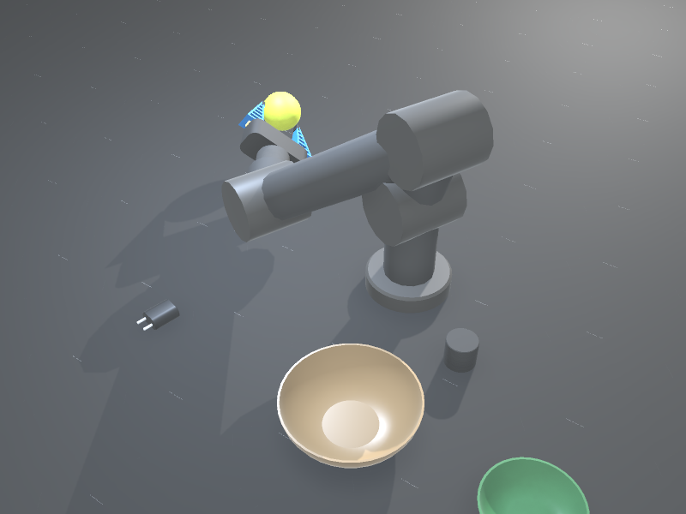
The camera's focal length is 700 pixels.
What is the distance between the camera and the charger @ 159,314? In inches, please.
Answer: Roughly 43 inches from the viewpoint.
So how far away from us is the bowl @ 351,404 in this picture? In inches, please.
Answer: Approximately 39 inches.
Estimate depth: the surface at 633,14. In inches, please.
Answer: Maybe 80 inches.
